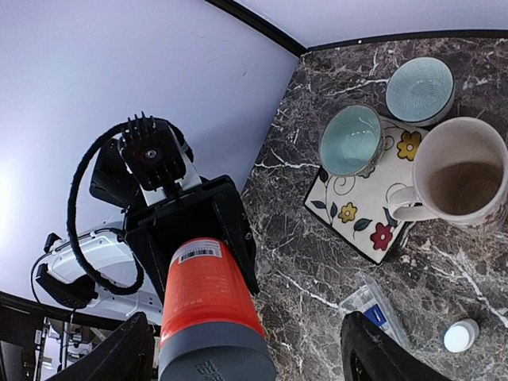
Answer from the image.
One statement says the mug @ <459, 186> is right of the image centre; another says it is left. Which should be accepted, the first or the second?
The first
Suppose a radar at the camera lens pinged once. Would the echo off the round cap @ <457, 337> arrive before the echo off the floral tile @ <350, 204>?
Yes
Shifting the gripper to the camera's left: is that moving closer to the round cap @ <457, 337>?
No
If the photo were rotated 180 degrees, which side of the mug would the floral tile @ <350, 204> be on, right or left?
Right
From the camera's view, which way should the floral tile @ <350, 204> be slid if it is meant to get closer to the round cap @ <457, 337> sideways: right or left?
Right
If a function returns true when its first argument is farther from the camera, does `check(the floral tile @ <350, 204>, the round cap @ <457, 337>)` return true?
Yes
